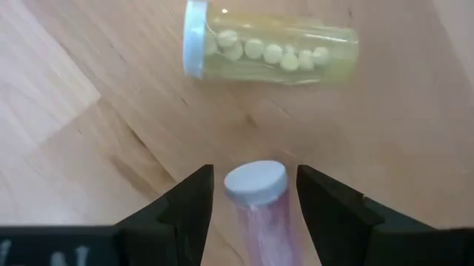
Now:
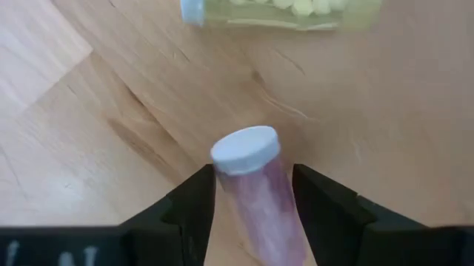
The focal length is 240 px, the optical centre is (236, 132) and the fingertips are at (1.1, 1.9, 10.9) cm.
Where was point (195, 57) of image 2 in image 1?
[194, 104]
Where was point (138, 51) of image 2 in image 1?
[142, 98]
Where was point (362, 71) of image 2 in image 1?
[345, 118]
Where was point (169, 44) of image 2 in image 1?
[171, 93]
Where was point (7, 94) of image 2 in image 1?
[20, 135]
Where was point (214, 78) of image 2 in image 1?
[211, 122]
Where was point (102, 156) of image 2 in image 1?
[100, 190]
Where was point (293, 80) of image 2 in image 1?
[283, 124]
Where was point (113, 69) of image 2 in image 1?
[119, 113]
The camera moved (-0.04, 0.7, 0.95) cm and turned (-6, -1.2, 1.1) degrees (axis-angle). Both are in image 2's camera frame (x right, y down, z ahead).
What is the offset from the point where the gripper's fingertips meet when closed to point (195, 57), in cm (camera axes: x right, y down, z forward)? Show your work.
In image 1: (194, 104)
Lens distortion: small
Without the rotation = (194, 104) rotated by (6, 1.2, -1.1) degrees = (198, 79)
Shift in y = 79 − 57 = 22 px
Pixels from centre = 79 − 132 = -53 px
Depth = (focal length × move down − pixels from centre × move ahead) ÷ shift = (240 × 0.7 − (-53) × 0.95) ÷ 22 = (168 − (-50.35)) ÷ 22 = 218.35 ÷ 22 = 9.9 cm
Right of the camera = (x − centre x) × depth ÷ focal length = (195 − 236) × 9.9 ÷ 240 = -1.7 cm
Down from the camera = (y − centre y) × depth ÷ focal length = (57 − 132) × 9.9 ÷ 240 = -3.1 cm
Offset = (right, down, depth) − fingertips = (-1.7, -3.1, 9.9) − (1.1, 1.9, 10.9) = (-2.8, -5.0, -1.0) cm
Between the fingers? no
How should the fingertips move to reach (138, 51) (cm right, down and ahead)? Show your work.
In image 1: (142, 98)
Lens distortion: small
Without the rotation = (142, 98) rotated by (6, 1.2, -1.1) degrees = (145, 74)
Shift in y = 74 − 51 = 23 px
Pixels from centre = 74 − 132 = -58 px
Depth = (focal length × move down − pixels from centre × move ahead) ÷ shift = (240 × 0.7 − (-58) × 0.95) ÷ 23 = (168 − (-55.1)) ÷ 23 = 223.1 ÷ 23 = 9.7 cm
Right of the camera = (x − centre x) × depth ÷ focal length = (138 − 236) × 9.7 ÷ 240 = -4.0 cm
Down from the camera = (y − centre y) × depth ÷ focal length = (51 − 132) × 9.7 ÷ 240 = -3.3 cm
Offset = (right, down, depth) − fingertips = (-4.0, -3.3, 9.7) − (1.1, 1.9, 10.9) = (-5.1, -5.2, -1.2) cm
Between the fingers? no
